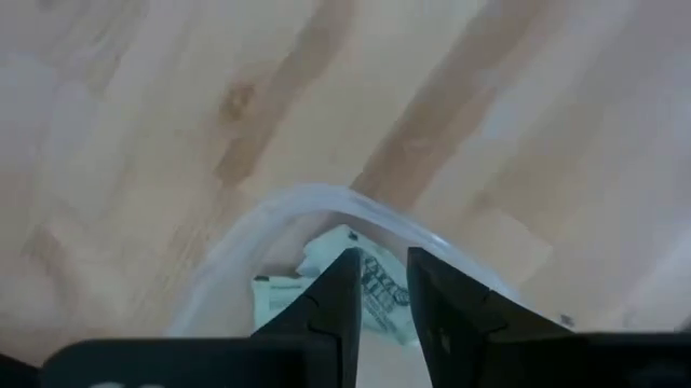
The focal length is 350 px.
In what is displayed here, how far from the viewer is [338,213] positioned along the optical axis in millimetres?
142

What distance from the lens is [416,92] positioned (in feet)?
0.42

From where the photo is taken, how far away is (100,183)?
0.13 metres

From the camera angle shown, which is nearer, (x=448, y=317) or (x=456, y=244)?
(x=448, y=317)

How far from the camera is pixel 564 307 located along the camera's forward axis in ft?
0.54

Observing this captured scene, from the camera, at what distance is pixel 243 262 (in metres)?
0.15

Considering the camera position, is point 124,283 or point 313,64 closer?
point 313,64

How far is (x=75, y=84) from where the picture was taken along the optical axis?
4.78 inches

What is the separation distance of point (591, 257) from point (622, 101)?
2.67 inches

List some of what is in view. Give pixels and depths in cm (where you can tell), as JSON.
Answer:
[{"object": "sachet", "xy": [371, 268], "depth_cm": 14.2}, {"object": "clear bin", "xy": [323, 199]}]

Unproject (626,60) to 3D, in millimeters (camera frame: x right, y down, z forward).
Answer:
(104, -51, 129)

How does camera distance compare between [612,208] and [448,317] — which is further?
[612,208]

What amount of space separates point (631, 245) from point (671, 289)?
35 mm

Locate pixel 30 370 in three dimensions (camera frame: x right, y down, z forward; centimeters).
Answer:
(-14.3, 7.7, 15.6)

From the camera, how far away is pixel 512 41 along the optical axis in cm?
12.5

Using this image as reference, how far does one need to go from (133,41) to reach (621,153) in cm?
18.9

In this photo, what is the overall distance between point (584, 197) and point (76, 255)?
21.4cm

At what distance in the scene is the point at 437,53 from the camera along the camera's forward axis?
0.409ft
